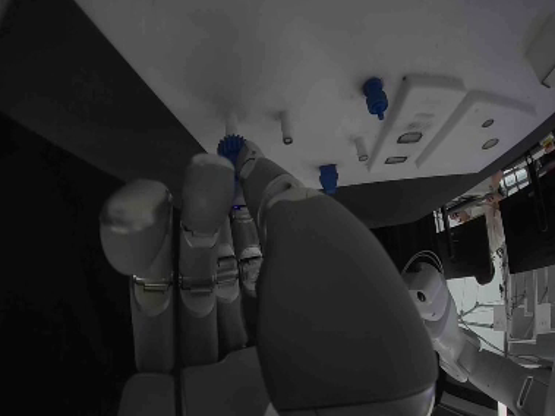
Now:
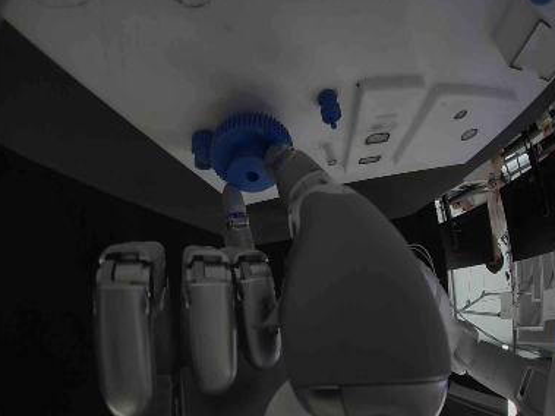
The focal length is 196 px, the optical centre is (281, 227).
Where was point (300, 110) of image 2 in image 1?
[343, 97]
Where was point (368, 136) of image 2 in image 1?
[401, 135]
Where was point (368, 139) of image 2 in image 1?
[400, 138]
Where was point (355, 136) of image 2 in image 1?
[389, 133]
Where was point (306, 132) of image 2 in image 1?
[342, 123]
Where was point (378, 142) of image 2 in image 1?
[409, 142]
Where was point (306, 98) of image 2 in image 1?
[351, 85]
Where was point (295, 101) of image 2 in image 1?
[339, 86]
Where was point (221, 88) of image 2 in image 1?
[266, 56]
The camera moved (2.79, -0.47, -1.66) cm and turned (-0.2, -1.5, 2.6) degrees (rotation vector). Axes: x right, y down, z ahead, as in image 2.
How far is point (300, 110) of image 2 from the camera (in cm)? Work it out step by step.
In image 1: (343, 97)
Lens distortion: too large to triangulate
Estimated depth ≈ 13.6 cm
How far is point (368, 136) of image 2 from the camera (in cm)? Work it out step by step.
In image 1: (401, 135)
Lens distortion: too large to triangulate
Estimated depth ≈ 15.9 cm
